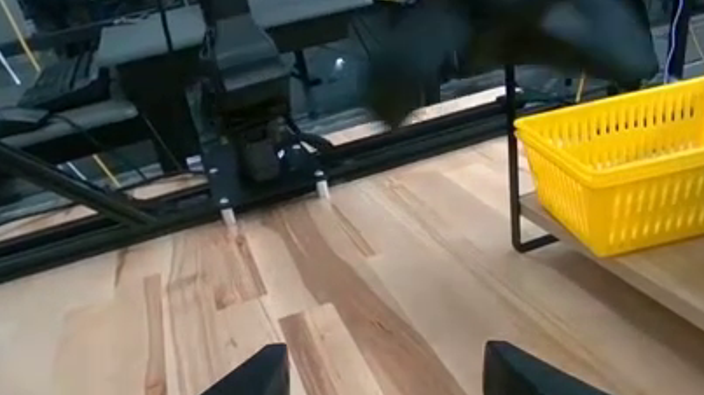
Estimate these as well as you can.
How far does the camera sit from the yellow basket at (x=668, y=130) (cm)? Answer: 43.9 cm, roughly.
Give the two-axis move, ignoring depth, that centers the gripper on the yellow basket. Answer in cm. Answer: I'd say 24.5 cm right and 0.3 cm up.
